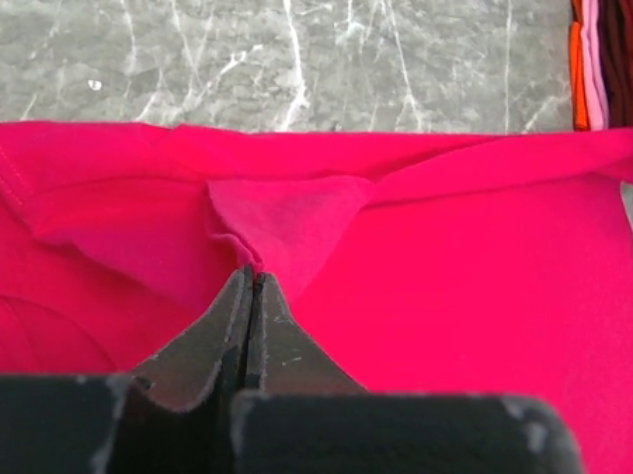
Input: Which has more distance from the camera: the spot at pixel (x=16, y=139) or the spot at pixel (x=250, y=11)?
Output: spot at pixel (x=250, y=11)
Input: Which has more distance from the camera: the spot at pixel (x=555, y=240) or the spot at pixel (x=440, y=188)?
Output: spot at pixel (x=555, y=240)
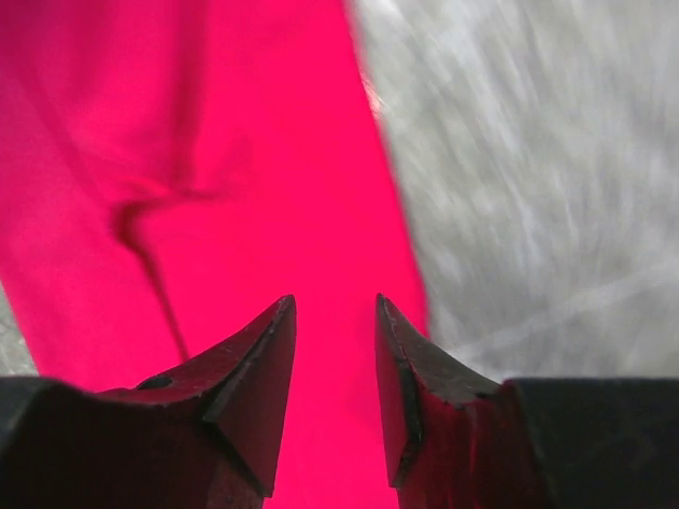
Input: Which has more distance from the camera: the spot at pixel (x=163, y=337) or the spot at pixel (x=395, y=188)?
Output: spot at pixel (x=163, y=337)
